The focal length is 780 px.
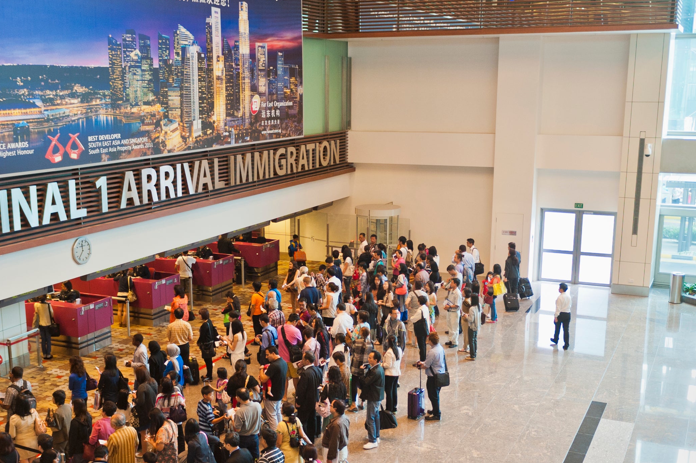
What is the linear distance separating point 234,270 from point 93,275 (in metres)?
6.59

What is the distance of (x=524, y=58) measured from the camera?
65.3 ft

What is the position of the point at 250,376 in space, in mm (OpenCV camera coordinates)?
(-1259, 1865, 9798)

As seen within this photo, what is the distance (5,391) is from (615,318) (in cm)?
1279

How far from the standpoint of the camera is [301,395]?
10047 mm

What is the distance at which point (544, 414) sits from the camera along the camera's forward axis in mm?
11831

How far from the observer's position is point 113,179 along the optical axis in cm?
1266

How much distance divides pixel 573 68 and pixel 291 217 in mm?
8141

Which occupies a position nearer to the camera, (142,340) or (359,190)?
(142,340)

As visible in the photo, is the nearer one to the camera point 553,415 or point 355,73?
point 553,415

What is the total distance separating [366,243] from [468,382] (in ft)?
18.0

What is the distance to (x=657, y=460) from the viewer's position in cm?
1036

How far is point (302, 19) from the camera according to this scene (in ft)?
61.6

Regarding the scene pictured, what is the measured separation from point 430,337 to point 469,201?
10.6 m

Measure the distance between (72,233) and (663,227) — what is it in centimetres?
1505

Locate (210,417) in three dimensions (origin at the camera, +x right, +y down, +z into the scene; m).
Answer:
(-1.63, 2.20, 8.97)

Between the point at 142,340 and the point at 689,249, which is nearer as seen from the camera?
the point at 142,340

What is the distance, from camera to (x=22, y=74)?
1085 centimetres

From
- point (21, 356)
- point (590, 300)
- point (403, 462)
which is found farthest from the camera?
point (590, 300)

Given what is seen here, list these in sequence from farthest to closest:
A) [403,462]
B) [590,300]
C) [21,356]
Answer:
[590,300] > [21,356] > [403,462]

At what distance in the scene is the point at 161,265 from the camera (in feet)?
57.0

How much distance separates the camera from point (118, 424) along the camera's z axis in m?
8.30

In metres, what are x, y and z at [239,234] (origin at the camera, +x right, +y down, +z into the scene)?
(-2.85, 0.09, 20.08)
